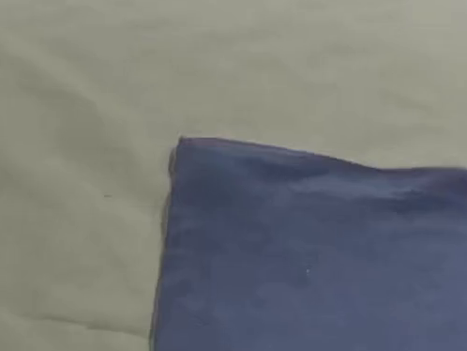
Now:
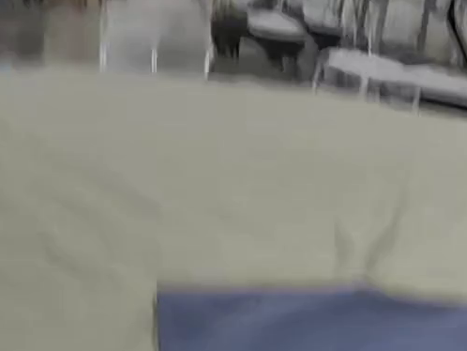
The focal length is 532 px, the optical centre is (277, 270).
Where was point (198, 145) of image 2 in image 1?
[230, 35]
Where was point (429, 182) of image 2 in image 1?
out of view
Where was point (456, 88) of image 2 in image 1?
out of view
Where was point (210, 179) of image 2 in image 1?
[244, 103]
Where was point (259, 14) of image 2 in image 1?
out of view
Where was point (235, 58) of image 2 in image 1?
out of view
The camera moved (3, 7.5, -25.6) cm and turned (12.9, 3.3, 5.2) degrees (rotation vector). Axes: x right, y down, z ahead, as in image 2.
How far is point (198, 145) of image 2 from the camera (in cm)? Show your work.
In image 1: (230, 35)
Lens distortion: too large to triangulate
Estimated depth ≈ 68.8 cm
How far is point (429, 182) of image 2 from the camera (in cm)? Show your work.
In image 1: out of view, so can't triangulate
Estimated depth ≈ 70.2 cm
